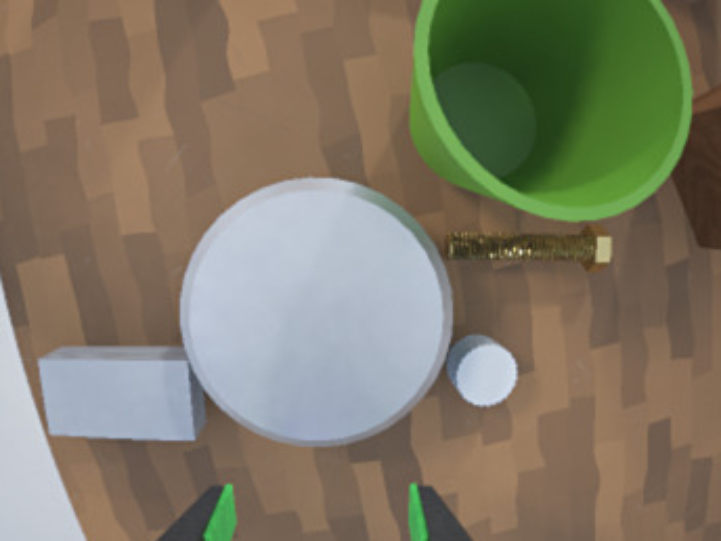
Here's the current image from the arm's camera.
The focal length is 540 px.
Q: distance between the cap at (x=481, y=370) and the bolt at (x=535, y=246)? Use cm. -> 4.8
Q: distance between the block at (x=122, y=393) and the cup at (x=548, y=78)? Use cm. -> 18.3
Q: distance between the surface at (x=40, y=510) and the can at (x=317, y=311)? Use cm. -> 124.9
Q: distance between the surface at (x=3, y=531) and the surface at (x=258, y=332)? Use cm. -> 135.4
Q: distance between the surface at (x=575, y=78) and the surface at (x=158, y=477)? Use cm. -> 21.3
Q: distance between the surface at (x=309, y=414) and the surface at (x=267, y=353)? Use cm. -> 2.3
How far is the cap at (x=481, y=370) from me, looking through this camera? Use cm. -> 18.3
